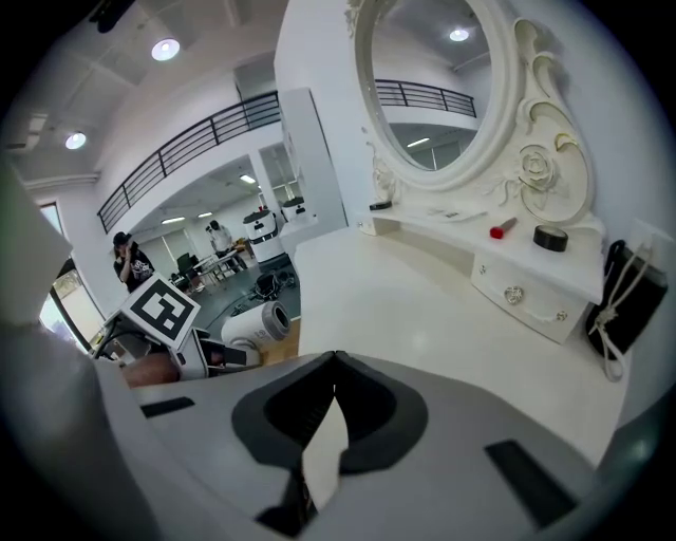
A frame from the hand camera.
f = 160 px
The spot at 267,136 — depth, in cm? About 243.8 cm.
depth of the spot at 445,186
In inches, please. Estimated at 11.7 in.
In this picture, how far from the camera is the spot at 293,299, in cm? Estimated at 175.8 cm.
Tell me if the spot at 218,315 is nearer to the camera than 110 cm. no
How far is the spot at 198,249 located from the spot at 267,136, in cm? Best guess: 344.2 cm.
